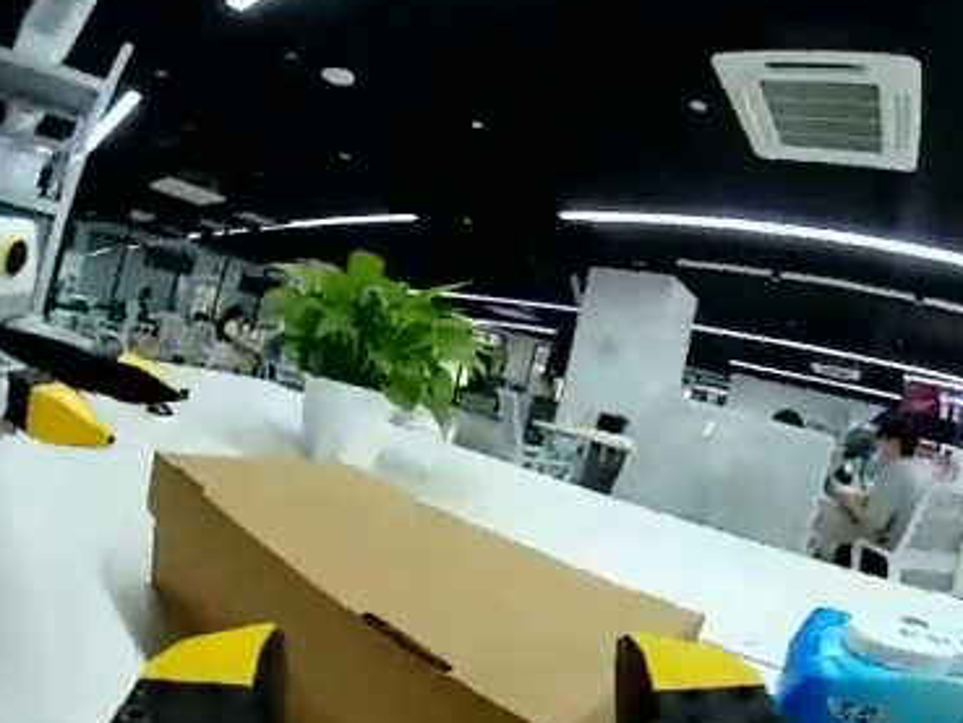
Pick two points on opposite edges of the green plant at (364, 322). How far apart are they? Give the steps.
Actual size: about 33.8 cm
Endpoints: (279, 287), (469, 367)
Size in the image = sqrt((469 - 279)^2 + (367 - 287)^2) = 206 px
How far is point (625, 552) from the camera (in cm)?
69.8
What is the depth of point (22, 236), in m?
0.26
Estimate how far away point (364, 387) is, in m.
0.84
